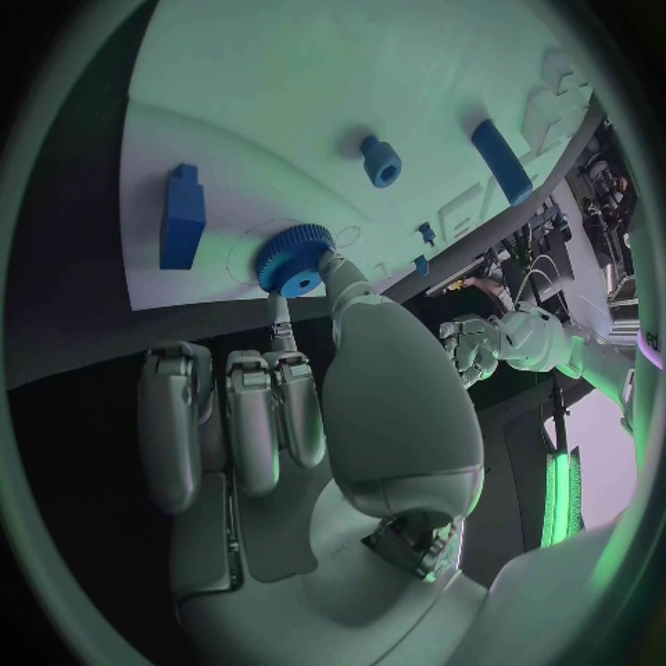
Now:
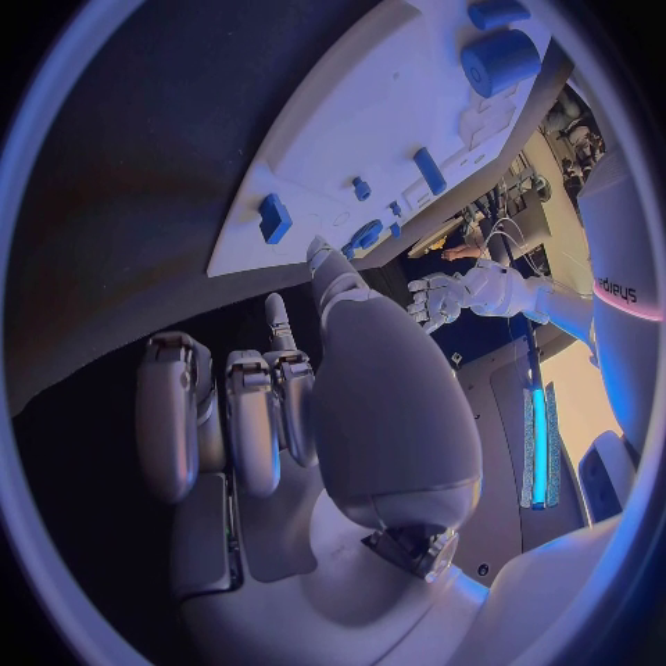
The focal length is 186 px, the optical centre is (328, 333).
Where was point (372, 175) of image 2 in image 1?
[402, 148]
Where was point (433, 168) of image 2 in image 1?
[509, 156]
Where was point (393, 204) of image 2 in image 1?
[424, 227]
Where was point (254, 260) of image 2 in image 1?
[205, 289]
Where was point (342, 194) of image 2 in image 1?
[340, 177]
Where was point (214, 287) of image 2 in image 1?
[160, 320]
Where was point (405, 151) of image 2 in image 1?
[463, 114]
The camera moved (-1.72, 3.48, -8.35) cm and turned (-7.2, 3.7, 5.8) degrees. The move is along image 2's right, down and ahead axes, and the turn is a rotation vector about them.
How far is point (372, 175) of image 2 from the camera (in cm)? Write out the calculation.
Same point in image 1: (402, 148)
Lens distortion: too large to triangulate
Depth ≈ 14.1 cm
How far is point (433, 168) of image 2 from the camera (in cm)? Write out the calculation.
Same point in image 1: (509, 156)
Lens distortion: too large to triangulate
Depth ≈ 12.8 cm
